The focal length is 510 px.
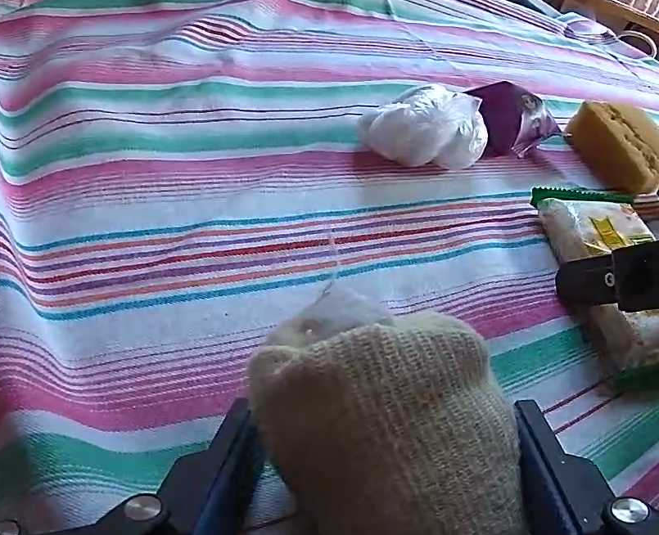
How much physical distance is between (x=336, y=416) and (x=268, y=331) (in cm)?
5.9

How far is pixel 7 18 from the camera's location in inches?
10.15

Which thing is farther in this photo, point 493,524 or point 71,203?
point 71,203

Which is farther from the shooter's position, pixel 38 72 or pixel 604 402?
pixel 38 72

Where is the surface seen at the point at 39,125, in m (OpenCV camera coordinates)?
(-0.133, -0.064, 0.195)

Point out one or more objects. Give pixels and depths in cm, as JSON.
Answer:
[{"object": "cloth pouch", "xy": [393, 467], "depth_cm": 8.9}]

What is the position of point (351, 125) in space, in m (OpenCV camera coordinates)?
(0.010, -0.070, 0.240)

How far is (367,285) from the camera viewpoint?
17.1 centimetres

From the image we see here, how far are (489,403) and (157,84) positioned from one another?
0.219 meters

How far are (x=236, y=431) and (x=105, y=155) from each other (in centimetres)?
13.4

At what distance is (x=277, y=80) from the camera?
26.2 centimetres

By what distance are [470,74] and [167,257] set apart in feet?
0.888

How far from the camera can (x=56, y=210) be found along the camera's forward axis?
16.2 centimetres

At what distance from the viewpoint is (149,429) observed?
118 millimetres

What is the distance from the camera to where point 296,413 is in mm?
96

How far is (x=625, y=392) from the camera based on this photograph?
16.0 centimetres

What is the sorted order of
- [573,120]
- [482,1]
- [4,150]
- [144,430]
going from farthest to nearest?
[482,1] → [573,120] → [4,150] → [144,430]

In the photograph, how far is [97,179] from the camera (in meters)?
0.176
